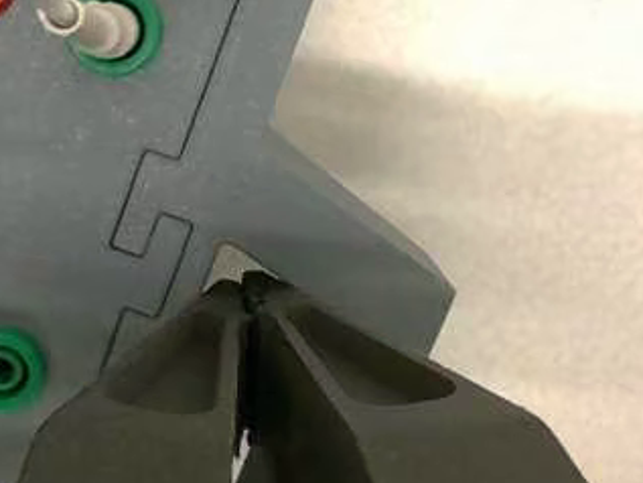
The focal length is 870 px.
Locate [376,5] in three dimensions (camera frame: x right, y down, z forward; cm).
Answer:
(1.3, -5.6, 20.5)

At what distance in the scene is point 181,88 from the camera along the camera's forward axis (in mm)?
133

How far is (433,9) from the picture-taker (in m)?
0.21

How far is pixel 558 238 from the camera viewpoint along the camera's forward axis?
8.88 inches

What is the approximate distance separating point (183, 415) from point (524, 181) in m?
0.15

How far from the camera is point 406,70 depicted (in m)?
0.21

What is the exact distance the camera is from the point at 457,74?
0.21 m

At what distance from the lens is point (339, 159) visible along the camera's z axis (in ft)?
0.70

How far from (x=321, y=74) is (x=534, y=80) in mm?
51

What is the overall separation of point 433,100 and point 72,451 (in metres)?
0.15

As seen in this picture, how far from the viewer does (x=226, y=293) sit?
12.7cm

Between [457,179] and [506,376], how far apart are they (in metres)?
0.05

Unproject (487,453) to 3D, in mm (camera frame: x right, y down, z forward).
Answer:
(15, 19, 83)

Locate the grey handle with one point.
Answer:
(353,246)

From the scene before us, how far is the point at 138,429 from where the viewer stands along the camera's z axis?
8.2cm
